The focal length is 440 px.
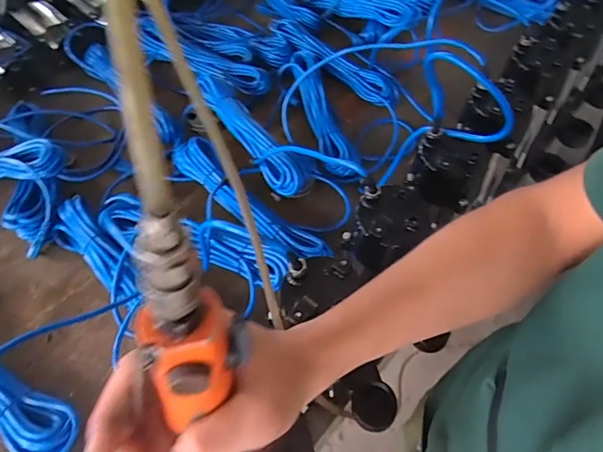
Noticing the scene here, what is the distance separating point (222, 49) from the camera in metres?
0.986

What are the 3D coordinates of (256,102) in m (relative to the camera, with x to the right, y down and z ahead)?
(-0.098, -0.275, 0.948)

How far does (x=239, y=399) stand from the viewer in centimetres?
24.2

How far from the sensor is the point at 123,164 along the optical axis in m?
0.845

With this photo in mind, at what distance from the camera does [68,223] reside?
0.732m

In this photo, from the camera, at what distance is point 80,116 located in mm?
915

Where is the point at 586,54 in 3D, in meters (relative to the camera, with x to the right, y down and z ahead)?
(0.484, -0.294, 0.717)

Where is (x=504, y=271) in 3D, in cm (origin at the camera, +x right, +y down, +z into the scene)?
(15.7, 3.3, 34.9)

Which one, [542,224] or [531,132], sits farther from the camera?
[531,132]

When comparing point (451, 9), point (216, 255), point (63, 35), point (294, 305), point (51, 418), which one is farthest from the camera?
point (63, 35)

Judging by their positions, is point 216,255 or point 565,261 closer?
point 565,261

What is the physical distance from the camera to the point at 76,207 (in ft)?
2.427

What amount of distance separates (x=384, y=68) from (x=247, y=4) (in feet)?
1.499

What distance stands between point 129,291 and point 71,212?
179mm

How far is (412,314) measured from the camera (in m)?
0.330

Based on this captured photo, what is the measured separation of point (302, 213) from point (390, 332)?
49.0 cm

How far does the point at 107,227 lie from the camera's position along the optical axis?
28.67 inches

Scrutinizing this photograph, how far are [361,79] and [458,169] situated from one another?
0.469 meters

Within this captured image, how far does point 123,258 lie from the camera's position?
0.699 meters

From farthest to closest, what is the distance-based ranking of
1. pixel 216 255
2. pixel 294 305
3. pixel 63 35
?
pixel 63 35 → pixel 216 255 → pixel 294 305

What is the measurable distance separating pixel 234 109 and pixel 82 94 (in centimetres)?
38.5

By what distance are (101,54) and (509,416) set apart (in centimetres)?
101.2

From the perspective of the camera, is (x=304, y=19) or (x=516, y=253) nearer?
(x=516, y=253)
